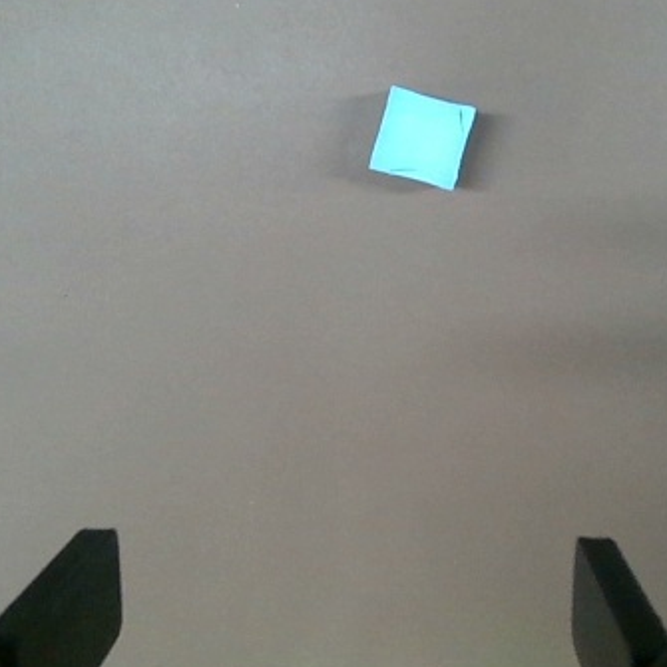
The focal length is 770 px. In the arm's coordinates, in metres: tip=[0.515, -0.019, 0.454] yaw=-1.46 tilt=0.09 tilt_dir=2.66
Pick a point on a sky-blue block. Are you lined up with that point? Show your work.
Sky-blue block: at (423, 132)
Going straight down, the gripper lands at: (413, 273)
Error right in the picture ≈ 0.010 m
Error up in the picture ≈ 0.109 m
Picture right, in the arm's axes = (cos(yaw), sin(yaw)) = (cos(-1.46), sin(-1.46)) = (0.111, -0.994)
Picture up, in the arm's axes = (-sin(yaw), cos(yaw)) = (0.994, 0.111)
Move = error right · picture right + error up · picture up = 0.010 · (0.111, -0.994) + 0.109 · (0.994, 0.111) = (0.109, 0.002) m
Target = tip + move = (0.515, -0.019) + (0.109, 0.002) = (0.624, -0.017) m
Length of the move = √(0.109² + 0.002²) = 0.109 m
Lined up (within 0.02 m)? 0.109 ≥ 0.02, so no
